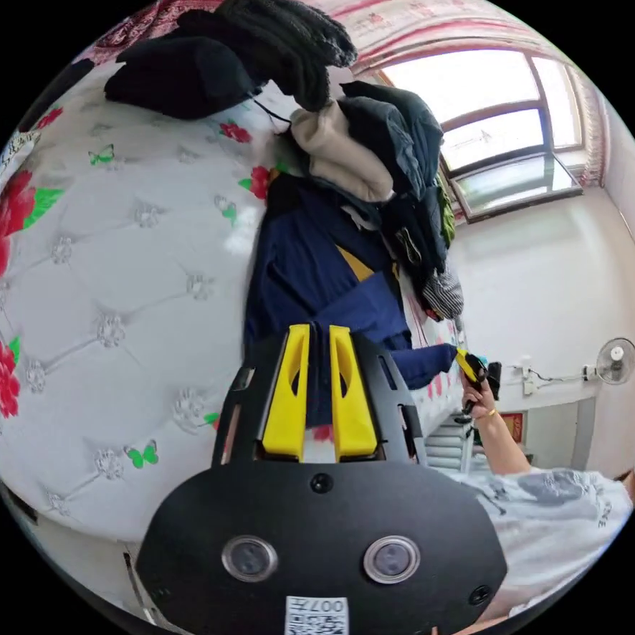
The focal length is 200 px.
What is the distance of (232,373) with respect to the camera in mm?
239

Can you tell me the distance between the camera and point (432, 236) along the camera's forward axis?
2.011 feet

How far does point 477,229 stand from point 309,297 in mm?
2382

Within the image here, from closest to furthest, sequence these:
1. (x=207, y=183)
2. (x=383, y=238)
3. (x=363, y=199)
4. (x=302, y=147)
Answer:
(x=207, y=183) → (x=302, y=147) → (x=363, y=199) → (x=383, y=238)

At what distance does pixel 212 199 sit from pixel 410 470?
372mm

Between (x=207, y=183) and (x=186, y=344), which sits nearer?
(x=186, y=344)

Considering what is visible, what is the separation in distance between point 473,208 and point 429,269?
70.74 inches

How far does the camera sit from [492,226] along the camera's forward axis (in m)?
1.521

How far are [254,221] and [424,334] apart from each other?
2.613 feet

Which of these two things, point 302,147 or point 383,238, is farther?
point 383,238

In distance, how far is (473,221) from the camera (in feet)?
5.010

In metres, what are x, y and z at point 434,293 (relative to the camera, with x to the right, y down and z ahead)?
(0.512, -0.110, 0.793)

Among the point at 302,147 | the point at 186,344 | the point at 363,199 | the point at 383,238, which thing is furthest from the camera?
the point at 383,238

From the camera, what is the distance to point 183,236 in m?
0.225

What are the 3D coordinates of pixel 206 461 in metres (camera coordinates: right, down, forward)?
(-0.132, 0.165, 0.178)

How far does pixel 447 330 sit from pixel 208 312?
1.505 m

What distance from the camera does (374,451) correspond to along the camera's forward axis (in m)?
0.060

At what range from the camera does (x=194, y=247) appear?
23.5 centimetres

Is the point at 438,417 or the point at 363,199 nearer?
the point at 363,199

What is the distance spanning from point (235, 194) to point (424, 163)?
0.518 m

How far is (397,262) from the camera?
0.673m

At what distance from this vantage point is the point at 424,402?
664 millimetres

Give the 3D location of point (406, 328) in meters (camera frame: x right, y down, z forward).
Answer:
(0.282, 0.033, 0.601)
